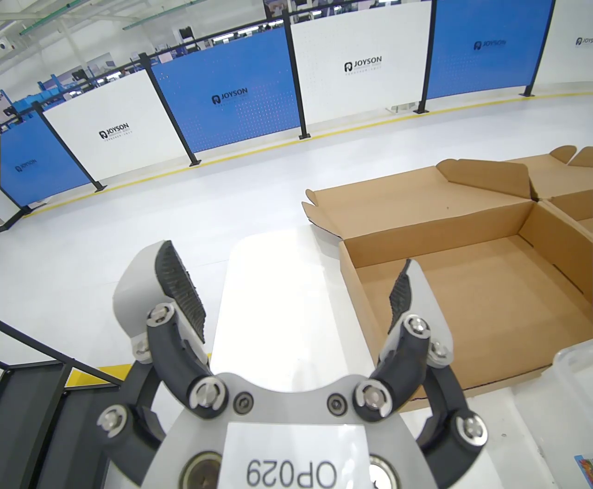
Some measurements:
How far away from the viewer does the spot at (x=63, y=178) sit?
about 2885 mm
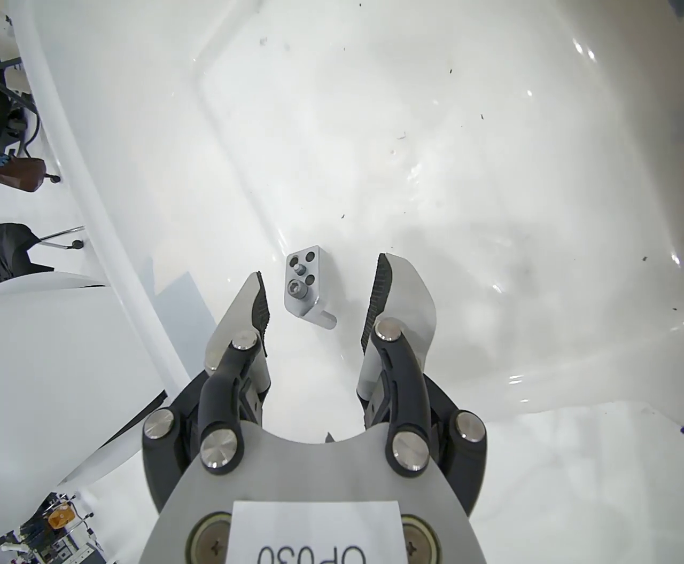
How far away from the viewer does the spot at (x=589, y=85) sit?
about 90 mm
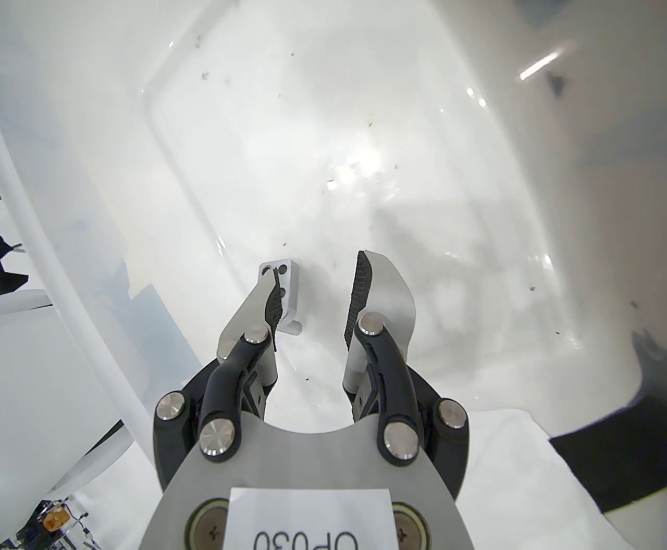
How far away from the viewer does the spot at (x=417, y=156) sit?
about 123 mm
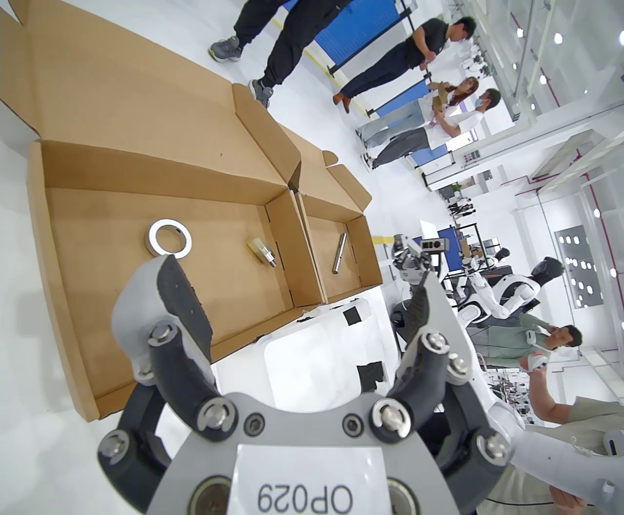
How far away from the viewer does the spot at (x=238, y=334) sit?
about 327 mm
